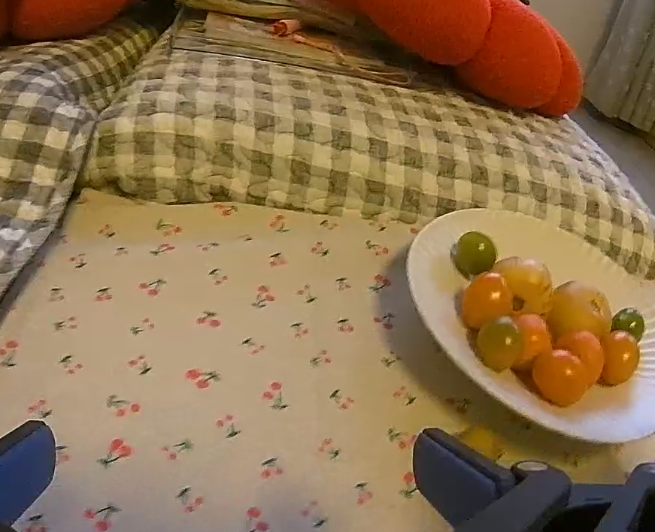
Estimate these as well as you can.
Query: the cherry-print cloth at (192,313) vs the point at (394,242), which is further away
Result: The point at (394,242)
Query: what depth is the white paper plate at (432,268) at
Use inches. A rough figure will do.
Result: 14 in
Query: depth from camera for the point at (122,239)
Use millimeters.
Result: 376 mm
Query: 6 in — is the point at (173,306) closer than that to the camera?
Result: No
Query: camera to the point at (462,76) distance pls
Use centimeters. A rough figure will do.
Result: 55 cm
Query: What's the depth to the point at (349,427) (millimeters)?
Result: 297 mm
